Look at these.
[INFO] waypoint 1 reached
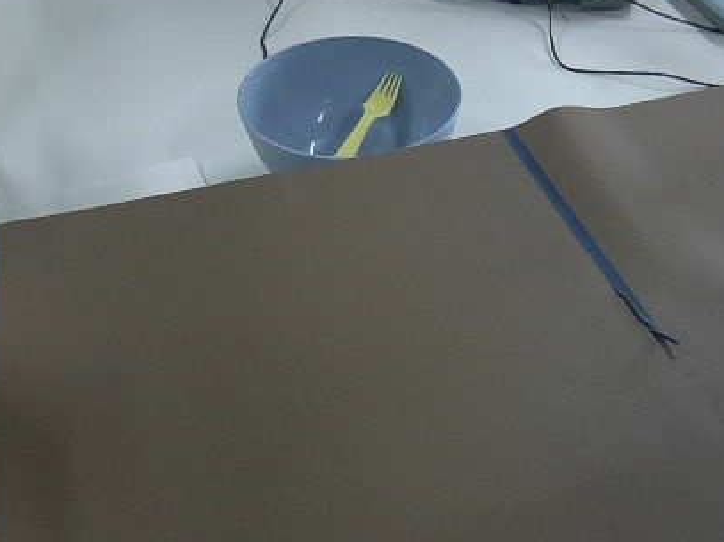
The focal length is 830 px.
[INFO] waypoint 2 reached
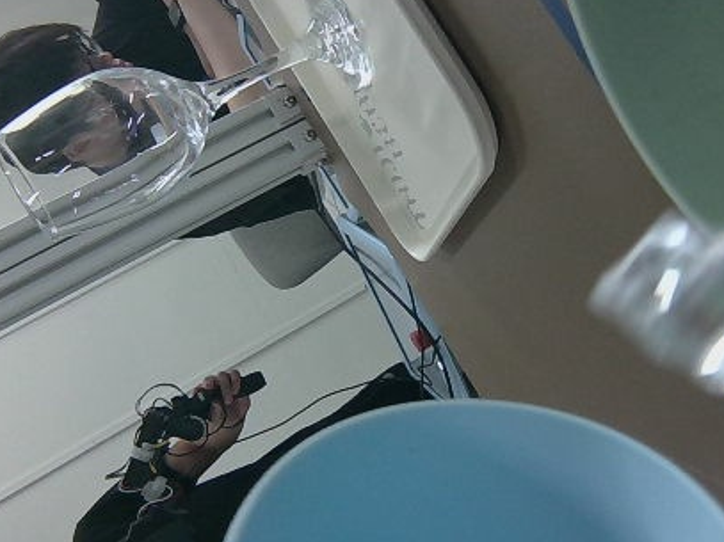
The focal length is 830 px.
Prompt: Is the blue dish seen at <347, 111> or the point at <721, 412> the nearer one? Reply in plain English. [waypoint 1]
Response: the point at <721, 412>

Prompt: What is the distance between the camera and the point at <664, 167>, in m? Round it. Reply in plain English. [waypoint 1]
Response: 0.62 m.

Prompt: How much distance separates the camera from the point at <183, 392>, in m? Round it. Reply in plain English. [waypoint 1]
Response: Looks like 0.49 m.

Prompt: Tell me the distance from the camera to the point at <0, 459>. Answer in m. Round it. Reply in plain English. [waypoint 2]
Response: 2.39 m.

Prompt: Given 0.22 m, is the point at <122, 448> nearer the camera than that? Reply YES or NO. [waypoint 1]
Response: NO

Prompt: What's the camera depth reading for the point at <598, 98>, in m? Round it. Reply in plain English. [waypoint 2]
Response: Roughly 0.28 m from the viewpoint.

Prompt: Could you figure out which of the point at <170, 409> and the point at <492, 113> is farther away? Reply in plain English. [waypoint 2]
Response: My answer is the point at <170, 409>.

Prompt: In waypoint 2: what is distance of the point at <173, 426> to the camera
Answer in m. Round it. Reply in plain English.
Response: I'd estimate 1.27 m.

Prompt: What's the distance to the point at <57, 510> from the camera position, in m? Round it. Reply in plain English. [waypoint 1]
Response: It's 0.44 m away.

